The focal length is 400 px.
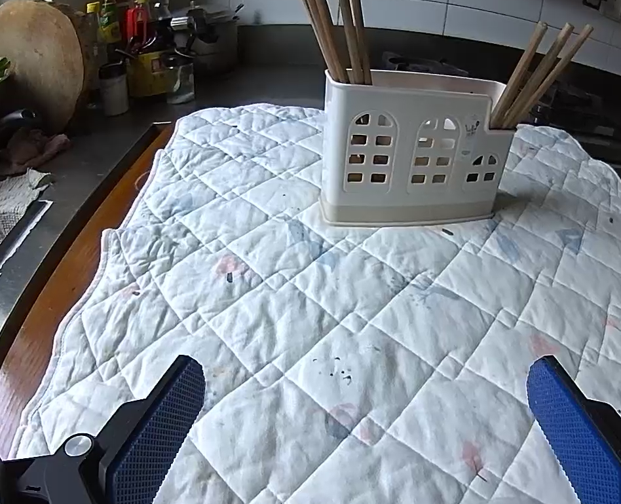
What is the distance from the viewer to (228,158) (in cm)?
54.0

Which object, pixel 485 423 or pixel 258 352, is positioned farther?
pixel 258 352

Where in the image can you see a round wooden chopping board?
(31, 57)

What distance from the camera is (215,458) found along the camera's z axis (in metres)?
0.218

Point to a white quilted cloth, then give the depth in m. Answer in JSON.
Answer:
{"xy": [361, 345], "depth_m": 0.286}

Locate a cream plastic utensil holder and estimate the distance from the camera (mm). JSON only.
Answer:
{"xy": [413, 150], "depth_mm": 362}

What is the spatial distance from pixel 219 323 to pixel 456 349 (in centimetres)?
18.1

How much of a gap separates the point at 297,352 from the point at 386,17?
3.751 ft

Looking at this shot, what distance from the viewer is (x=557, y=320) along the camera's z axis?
0.300 m

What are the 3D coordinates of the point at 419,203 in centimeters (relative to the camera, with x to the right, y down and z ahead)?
(11.1, -5.0, 40.1)

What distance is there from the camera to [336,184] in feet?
1.267

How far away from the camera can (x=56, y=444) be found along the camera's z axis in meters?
0.210

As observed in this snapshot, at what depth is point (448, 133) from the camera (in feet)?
1.155

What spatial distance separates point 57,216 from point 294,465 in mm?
448

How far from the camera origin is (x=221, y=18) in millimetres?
899

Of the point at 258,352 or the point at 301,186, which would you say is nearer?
the point at 258,352

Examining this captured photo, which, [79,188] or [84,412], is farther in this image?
[79,188]

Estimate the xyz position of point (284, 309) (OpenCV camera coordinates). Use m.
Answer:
(-0.021, 0.045, 0.318)

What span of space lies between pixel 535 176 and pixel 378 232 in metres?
0.303

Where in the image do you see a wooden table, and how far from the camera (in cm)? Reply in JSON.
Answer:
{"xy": [35, 332], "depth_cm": 30.1}

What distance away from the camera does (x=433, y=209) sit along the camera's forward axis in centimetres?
40.8
